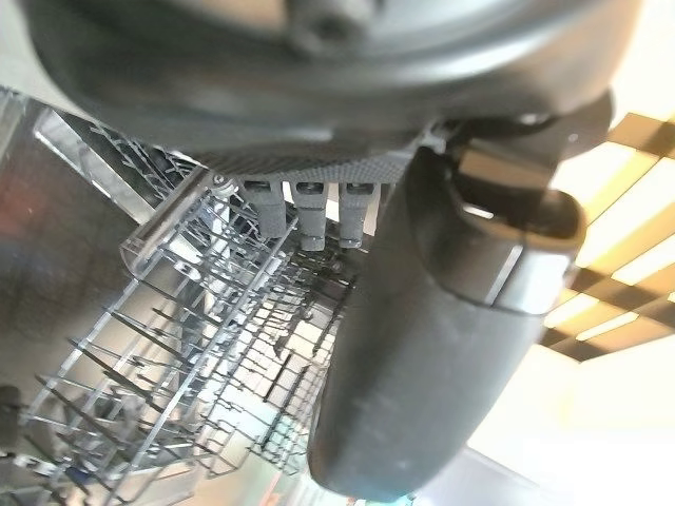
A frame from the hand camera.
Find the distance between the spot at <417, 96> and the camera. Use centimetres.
5.1 centimetres
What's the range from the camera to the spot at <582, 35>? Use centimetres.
4.4 centimetres
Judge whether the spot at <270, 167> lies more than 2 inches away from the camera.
yes
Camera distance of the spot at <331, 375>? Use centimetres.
8.0 centimetres
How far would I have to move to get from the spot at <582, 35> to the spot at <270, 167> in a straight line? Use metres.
0.069 metres
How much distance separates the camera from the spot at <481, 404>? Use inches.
2.6 inches
